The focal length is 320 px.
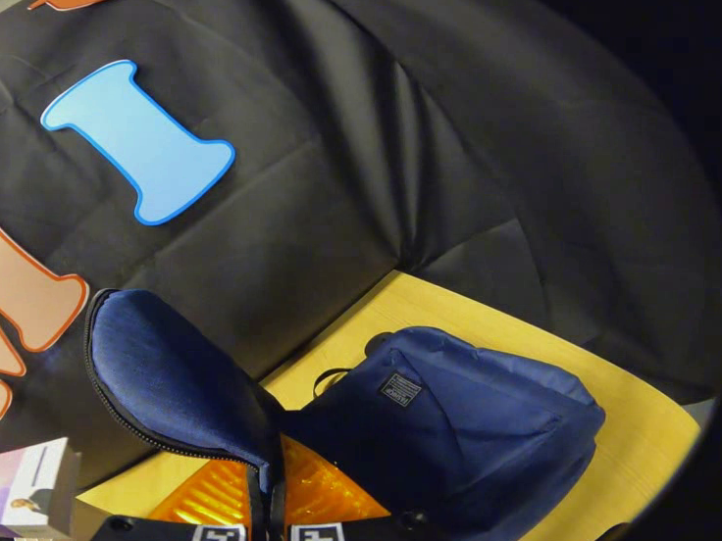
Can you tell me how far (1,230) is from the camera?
184 mm

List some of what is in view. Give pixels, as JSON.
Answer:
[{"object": "yellow table", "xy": [628, 453]}]

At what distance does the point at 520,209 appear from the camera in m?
0.53

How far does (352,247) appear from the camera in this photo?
47.5 cm

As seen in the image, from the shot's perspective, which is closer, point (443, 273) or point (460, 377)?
point (460, 377)

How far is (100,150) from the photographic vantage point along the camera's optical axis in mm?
254

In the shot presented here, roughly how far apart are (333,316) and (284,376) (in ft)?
0.44

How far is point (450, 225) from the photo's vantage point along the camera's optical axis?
55.8cm

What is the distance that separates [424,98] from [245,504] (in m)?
0.57

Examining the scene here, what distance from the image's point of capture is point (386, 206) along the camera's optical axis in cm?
48.6

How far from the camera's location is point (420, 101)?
446mm

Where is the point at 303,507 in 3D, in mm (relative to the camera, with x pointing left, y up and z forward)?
(11, -80, 68)

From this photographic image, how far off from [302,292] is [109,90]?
0.43m

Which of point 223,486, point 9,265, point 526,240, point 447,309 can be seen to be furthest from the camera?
point 526,240

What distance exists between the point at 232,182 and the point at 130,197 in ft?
0.41

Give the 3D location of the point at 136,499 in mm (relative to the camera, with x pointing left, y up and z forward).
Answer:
(367, -477, 308)

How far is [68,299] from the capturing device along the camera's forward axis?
25.3cm

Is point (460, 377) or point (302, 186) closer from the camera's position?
point (460, 377)
